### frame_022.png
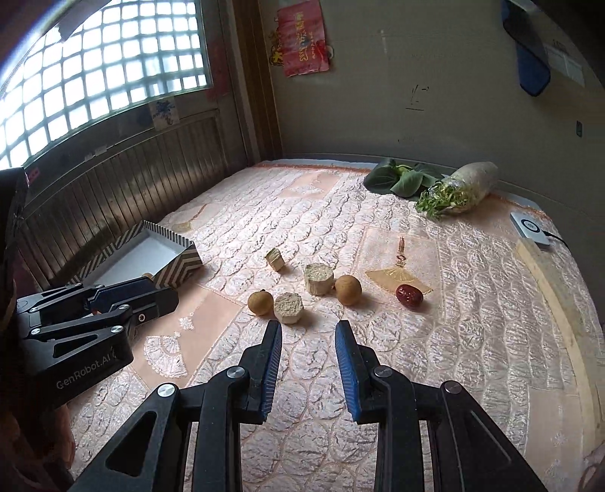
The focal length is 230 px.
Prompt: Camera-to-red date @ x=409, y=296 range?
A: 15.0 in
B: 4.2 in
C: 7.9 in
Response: C

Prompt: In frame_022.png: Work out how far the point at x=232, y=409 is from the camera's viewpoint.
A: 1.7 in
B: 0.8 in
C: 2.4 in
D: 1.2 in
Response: C

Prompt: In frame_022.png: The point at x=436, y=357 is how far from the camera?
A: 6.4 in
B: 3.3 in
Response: A

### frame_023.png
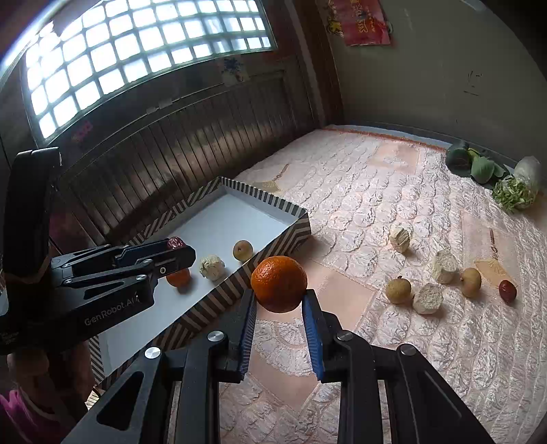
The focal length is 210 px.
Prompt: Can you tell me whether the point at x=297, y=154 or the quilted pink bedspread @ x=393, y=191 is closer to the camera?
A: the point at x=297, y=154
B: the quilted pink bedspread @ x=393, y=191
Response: B

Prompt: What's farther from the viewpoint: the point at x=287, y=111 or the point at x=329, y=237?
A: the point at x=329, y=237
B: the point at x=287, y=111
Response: B

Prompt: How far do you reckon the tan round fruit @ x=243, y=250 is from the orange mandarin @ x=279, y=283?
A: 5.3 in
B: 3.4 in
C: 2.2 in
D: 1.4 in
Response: A

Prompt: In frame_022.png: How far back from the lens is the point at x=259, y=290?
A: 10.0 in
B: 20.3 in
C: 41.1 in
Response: A

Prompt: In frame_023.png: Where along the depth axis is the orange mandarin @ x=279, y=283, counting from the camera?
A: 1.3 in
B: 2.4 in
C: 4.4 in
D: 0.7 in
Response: C

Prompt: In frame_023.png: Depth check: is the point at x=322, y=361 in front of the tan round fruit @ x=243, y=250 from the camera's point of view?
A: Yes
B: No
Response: A

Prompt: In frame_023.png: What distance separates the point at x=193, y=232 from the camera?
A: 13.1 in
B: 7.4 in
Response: A

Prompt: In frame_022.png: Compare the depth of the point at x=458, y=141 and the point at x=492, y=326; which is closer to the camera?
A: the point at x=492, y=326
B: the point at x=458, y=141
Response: A

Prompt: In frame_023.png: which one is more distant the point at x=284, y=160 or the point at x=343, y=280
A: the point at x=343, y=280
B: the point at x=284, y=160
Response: B

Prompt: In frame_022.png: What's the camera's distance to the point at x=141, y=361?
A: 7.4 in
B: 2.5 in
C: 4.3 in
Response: A

